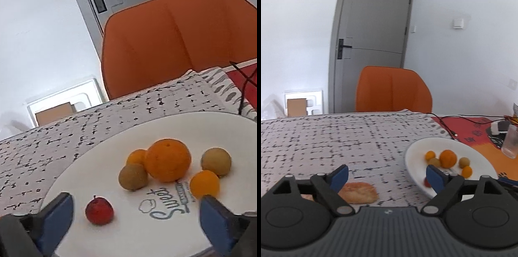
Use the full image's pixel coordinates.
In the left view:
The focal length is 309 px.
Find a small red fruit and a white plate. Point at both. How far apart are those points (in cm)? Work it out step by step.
Small red fruit: at (99, 210), depth ≈ 25.4 cm
White plate: at (246, 138), depth ≈ 25.7 cm
Gap in the image plane ≈ 14.1 cm
Depth gap = 25.7 − 25.4 = 0.3 cm
Distance = √(gap in the image plane² + depth gap²) = √(14.1² + 0.3²) = 14.1 cm
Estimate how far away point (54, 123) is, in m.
0.59
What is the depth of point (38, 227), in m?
0.10
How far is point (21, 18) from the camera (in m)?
1.65
